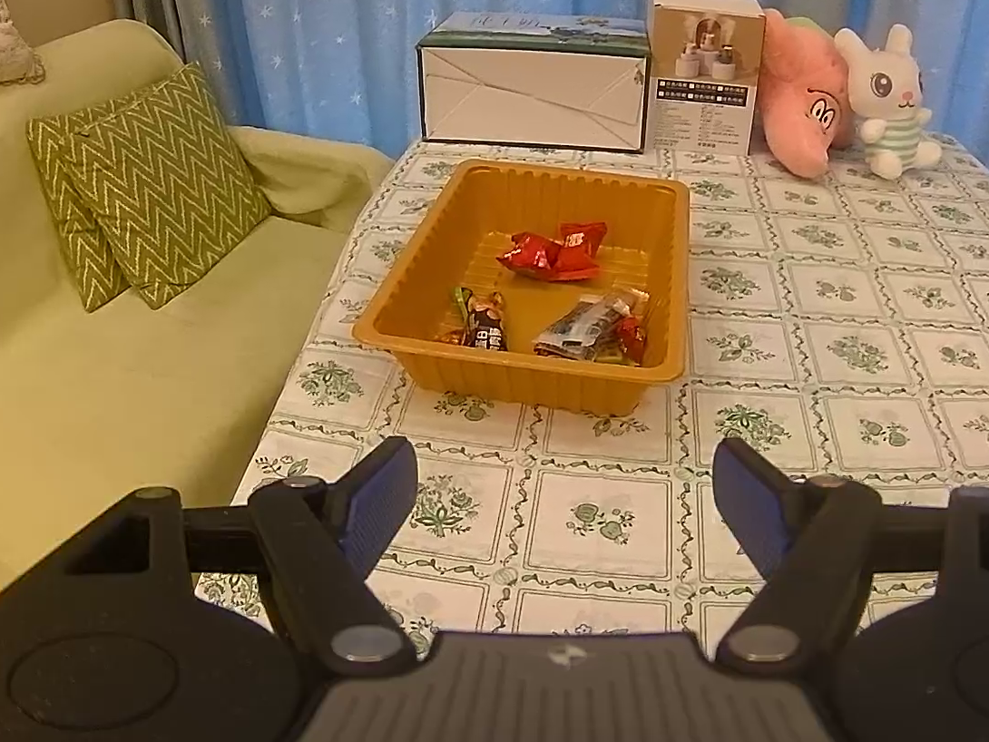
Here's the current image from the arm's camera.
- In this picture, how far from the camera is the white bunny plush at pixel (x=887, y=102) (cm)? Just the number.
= 73.6
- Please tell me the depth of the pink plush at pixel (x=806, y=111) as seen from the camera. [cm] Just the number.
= 77.5
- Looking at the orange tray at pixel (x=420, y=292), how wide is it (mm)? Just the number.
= 214
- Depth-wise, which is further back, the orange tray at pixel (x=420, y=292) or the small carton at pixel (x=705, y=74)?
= small carton
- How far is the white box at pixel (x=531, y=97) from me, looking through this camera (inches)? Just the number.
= 30.8
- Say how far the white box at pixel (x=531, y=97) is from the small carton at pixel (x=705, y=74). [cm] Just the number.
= 20.9
